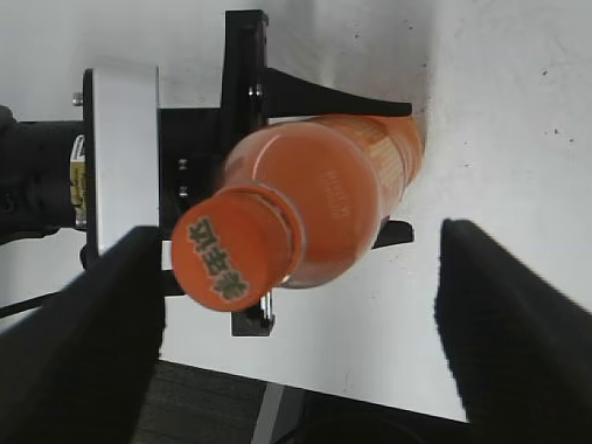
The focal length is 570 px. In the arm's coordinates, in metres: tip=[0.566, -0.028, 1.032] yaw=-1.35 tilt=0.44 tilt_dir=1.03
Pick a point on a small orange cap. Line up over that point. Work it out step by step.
Small orange cap: at (232, 241)
Where the gripper would land: (366, 199)
Error right in the image ≈ -0.023 m
Error up in the image ≈ 0.000 m
Image right, in the arm's axes = (cos(yaw), sin(yaw)) = (cos(-1.35), sin(-1.35)) = (0.219, -0.976)
Image up, in the arm's axes = (-sin(yaw), cos(yaw)) = (0.976, 0.219)
Move = error right × image right + error up × image up = -0.023 × (0.219, -0.976) + 0.000 × (0.976, 0.219) = (-0.005, 0.022) m
Goal = tip + move = (0.566, -0.028) + (-0.005, 0.022) = (0.561, -0.006) m
Distance to move = √((-0.005)² + 0.022²) = 0.023 m
Lined up to begin with (within 0.02 m)? 0.023 ≥ 0.02, so no
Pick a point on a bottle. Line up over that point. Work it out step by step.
Bottle: at (306, 198)
Where the gripper would land: (366, 199)
Error right in the image ≈ -0.013 m
Error up in the image ≈ 0.004 m
Image right, in the arm's axes = (cos(yaw), sin(yaw)) = (cos(-1.35), sin(-1.35)) = (0.219, -0.976)
Image up, in the arm's axes = (-sin(yaw), cos(yaw)) = (0.976, 0.219)
Move = error right × image right + error up × image up = -0.013 × (0.219, -0.976) + 0.004 × (0.976, 0.219) = (0.001, 0.014) m
Goal = tip + move = (0.566, -0.028) + (0.001, 0.014) = (0.567, -0.014) m
Distance to move = √(0.001² + 0.014²) = 0.014 m
Lined up to begin with (within 0.02 m)? 0.014 < 0.02, so yes
